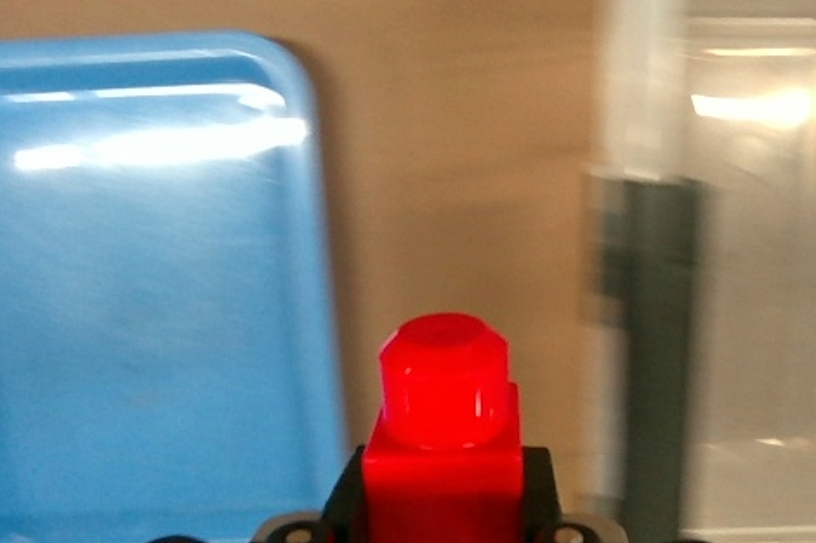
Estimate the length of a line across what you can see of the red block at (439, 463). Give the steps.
True span ≈ 3.0 cm
Opposite edges: (363, 463), (521, 463)
Apparent span = 521 − 363 = 158 px
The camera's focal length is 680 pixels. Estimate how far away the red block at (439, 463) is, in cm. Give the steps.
Distance = focal length × true span / apparent span = 680 × 3.0 / 158 = 12.9 cm
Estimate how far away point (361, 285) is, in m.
0.399
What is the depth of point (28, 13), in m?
0.363
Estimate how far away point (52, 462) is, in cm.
41.6
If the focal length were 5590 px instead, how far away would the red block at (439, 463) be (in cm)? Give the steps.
Distance = focal length × true span / apparent span = 5590 × 3.0 / 158 = 106.1 cm
